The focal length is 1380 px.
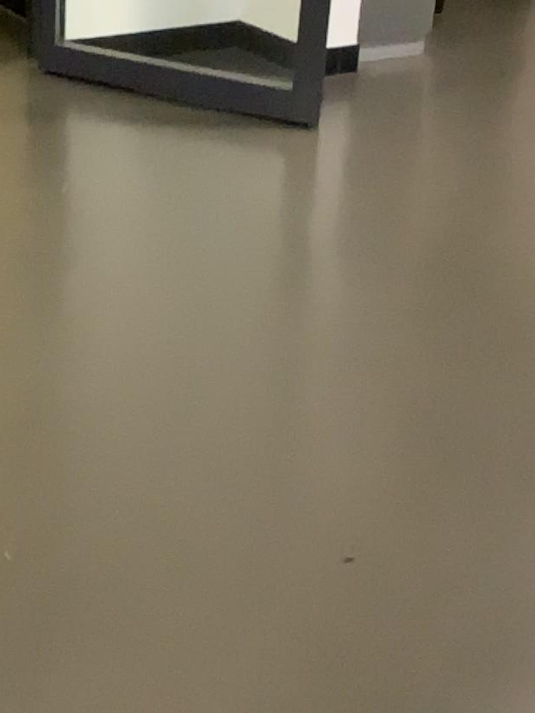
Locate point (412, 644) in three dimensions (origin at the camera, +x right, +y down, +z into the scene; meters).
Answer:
(0.19, 0.39, 1.91)

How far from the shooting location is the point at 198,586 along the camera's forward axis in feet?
6.52

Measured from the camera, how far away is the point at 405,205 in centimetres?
340

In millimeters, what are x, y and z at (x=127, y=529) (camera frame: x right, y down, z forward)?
(-213, 261, 2099)

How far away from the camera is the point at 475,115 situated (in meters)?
4.16

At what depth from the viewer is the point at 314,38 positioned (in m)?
4.32

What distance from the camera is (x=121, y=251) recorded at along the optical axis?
3.04 metres

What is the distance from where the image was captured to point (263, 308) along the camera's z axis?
2.81 m

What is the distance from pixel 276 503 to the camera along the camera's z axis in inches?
86.4

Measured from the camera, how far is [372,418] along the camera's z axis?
2443 millimetres

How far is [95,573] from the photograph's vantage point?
1992mm
